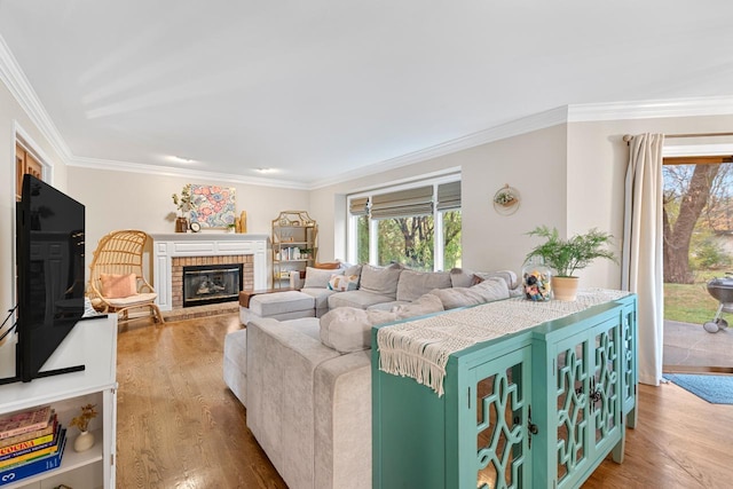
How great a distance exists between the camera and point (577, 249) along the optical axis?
188 centimetres

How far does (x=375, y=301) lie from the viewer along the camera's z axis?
3.86 m

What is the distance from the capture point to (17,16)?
5.45 ft

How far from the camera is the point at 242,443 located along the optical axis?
194 cm

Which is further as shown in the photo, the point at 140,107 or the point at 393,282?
the point at 393,282

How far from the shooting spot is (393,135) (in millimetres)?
3617

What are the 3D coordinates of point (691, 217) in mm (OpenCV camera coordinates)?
(2924, -248, 2908)

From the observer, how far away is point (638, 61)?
6.91 feet

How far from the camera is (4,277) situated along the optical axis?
209 centimetres

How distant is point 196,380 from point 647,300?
12.7ft

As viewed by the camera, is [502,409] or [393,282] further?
[393,282]

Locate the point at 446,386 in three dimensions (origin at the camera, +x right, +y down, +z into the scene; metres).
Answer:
(0.26, 0.46, 1.04)

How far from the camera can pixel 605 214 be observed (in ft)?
9.36

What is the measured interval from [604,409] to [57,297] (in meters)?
2.79

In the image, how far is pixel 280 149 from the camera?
4.14m

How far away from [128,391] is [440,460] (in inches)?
104

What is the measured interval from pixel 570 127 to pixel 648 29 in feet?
3.69

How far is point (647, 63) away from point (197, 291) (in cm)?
611

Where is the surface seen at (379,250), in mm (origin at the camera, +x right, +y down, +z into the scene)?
(232, 101, 5691)

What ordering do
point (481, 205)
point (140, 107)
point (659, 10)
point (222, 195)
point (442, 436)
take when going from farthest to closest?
point (222, 195) > point (481, 205) > point (140, 107) > point (659, 10) > point (442, 436)

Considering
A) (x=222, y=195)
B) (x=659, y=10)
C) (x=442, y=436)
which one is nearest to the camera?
(x=442, y=436)

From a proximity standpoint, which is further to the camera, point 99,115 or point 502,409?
point 99,115

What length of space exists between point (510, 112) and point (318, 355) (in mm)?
2745
